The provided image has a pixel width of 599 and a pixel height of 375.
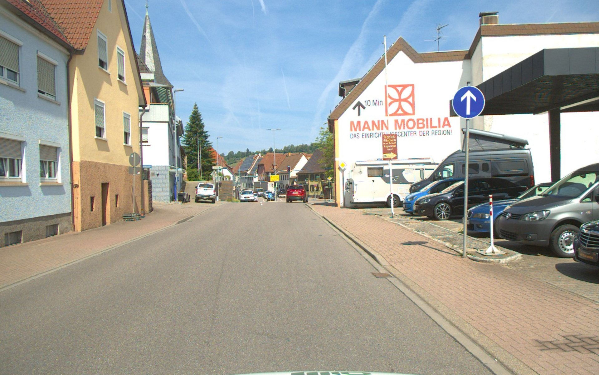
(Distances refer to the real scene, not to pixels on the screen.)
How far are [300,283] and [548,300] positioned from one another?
3643 mm

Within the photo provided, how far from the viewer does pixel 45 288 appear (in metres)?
8.22

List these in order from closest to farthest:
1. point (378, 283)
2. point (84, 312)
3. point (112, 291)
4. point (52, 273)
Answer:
point (84, 312), point (112, 291), point (378, 283), point (52, 273)

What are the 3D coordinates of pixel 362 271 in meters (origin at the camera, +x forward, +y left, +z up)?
(9.45, -1.09, -1.55)

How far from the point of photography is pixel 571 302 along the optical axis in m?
6.32

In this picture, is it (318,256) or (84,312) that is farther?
(318,256)

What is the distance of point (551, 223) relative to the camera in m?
10.3

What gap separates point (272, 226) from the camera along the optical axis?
19.3 metres

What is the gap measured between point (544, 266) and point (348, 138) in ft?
83.1

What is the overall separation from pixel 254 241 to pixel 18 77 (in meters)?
8.15

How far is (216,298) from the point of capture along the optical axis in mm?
6990

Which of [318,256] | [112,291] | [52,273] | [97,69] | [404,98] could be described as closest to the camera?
[112,291]

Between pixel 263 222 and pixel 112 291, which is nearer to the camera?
pixel 112 291

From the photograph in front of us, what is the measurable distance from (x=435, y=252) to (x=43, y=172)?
12.1 metres

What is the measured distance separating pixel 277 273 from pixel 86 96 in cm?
1309

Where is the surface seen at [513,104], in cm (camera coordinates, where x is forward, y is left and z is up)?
(1946, -807, 293)

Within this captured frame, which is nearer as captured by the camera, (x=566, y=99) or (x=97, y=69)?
(x=566, y=99)

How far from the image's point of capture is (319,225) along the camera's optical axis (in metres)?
19.6

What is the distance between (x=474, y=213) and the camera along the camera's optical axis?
13028mm

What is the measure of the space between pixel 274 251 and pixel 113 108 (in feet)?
43.1

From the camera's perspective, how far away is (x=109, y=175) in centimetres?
2084

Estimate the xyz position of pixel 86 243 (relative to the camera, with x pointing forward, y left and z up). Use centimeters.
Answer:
(1479, 640, -165)

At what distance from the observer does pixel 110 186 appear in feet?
68.9
